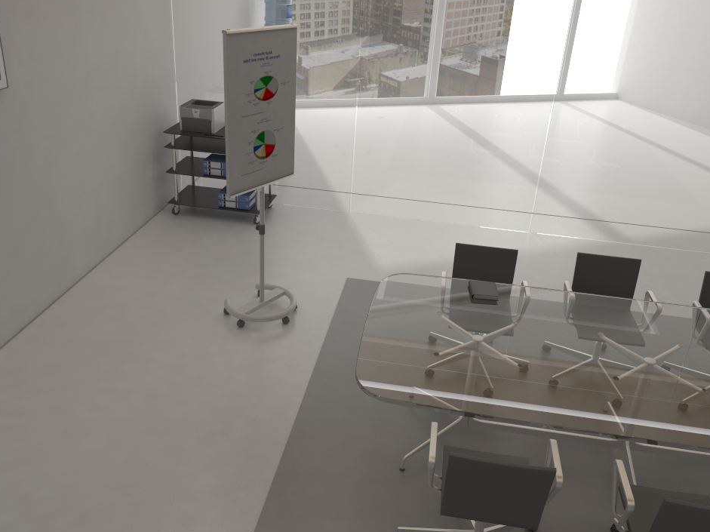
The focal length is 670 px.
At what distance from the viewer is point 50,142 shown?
4792 mm

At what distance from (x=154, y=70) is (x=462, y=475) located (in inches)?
199

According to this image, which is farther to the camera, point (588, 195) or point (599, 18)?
point (588, 195)

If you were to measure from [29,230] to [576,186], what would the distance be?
4914 mm

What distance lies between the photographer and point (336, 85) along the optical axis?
21.5 ft

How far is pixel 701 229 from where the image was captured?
261 inches

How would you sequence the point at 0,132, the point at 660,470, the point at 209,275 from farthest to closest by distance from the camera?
the point at 209,275 → the point at 0,132 → the point at 660,470

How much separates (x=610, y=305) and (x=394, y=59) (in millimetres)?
3412

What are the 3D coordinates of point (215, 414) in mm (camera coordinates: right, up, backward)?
(-840, -894, -4041)

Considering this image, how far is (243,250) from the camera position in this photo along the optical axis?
20.0 feet

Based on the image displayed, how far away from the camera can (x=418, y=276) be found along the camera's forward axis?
425 cm

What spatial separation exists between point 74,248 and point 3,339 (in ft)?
3.27

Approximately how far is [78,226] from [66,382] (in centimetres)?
155

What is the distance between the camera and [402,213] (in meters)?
7.03

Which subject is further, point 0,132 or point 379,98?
point 379,98

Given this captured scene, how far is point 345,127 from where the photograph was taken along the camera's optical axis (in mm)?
6732

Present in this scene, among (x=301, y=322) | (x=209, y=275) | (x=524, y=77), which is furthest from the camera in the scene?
(x=524, y=77)

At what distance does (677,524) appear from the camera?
2.58 m

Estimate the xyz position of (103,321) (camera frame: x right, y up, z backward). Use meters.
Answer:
(-1.84, -0.40, -4.90)

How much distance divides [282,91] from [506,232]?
3227 mm

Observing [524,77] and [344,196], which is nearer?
[524,77]

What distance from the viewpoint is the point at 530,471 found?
2.64 meters

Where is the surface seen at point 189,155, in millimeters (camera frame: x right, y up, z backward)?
(-1761, 1174, -7122)
